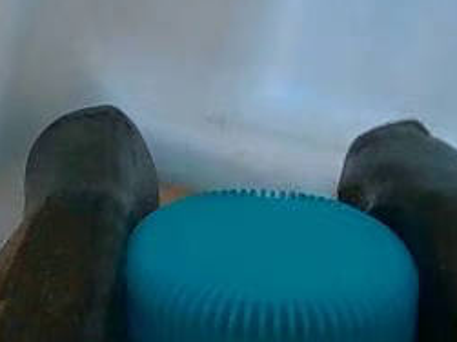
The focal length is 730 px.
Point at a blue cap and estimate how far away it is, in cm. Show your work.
Position in the image: (272, 301)
Edge pixels: (130, 334), (414, 334)
Span in pixels = 414 - 130 = 284 px
Real span ≈ 2.7 cm
Distance from the camera = focal length * real span / span in pixels = 730 * 2.7 / 284 = 6.9 cm
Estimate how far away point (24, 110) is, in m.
0.098
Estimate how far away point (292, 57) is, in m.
0.153
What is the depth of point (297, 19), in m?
0.154
